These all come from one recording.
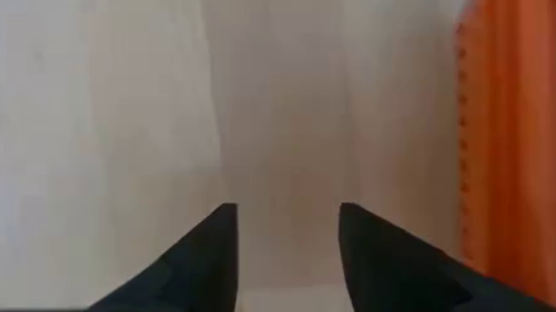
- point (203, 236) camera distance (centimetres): 8.3
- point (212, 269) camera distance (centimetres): 7.2
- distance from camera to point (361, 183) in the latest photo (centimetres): 14.6
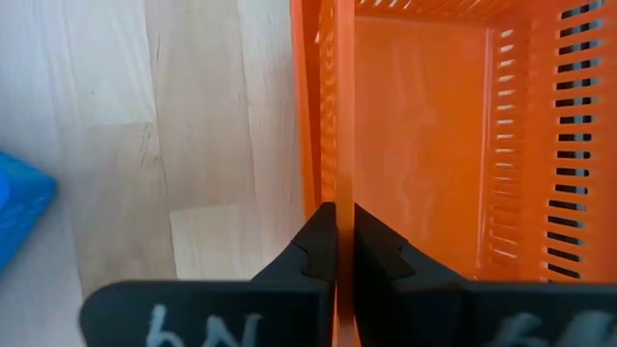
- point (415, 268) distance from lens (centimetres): 6.5
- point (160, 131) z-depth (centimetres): 15.9
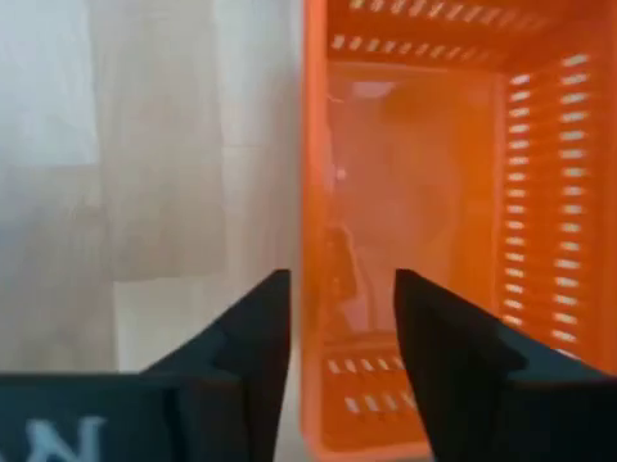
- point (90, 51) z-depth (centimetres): 15.8
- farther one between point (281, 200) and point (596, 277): point (281, 200)
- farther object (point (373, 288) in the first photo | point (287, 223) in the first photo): point (287, 223) in the first photo
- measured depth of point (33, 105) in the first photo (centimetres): 15.4
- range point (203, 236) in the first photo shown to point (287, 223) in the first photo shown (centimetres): 7.0
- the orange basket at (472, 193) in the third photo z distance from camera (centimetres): 18.2
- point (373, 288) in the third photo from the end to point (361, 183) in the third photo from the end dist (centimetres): 6.5
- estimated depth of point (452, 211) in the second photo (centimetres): 18.6
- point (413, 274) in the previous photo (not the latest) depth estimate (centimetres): 6.3
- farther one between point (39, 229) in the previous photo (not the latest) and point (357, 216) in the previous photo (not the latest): point (39, 229) in the previous photo (not the latest)
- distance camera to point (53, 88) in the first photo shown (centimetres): 15.3
